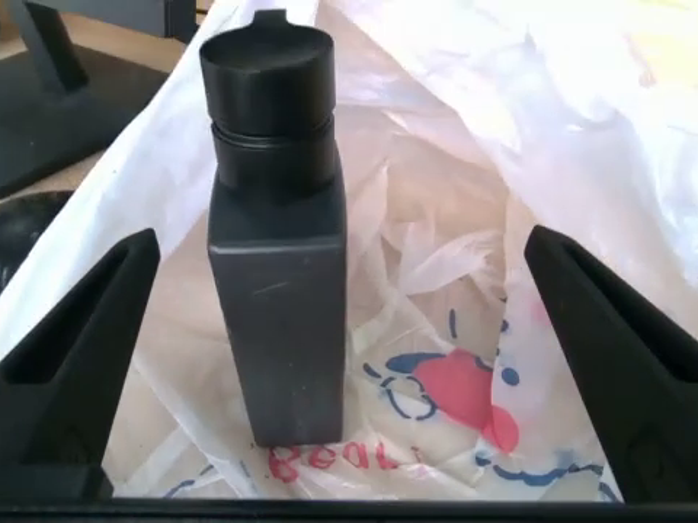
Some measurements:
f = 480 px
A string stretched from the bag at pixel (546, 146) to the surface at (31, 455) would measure 179mm.
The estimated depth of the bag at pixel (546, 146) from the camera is 180mm.
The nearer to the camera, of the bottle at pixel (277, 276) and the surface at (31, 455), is the surface at (31, 455).
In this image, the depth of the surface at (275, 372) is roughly 136mm.
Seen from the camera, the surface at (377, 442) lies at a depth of 173mm.
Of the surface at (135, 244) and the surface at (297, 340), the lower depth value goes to the surface at (135, 244).
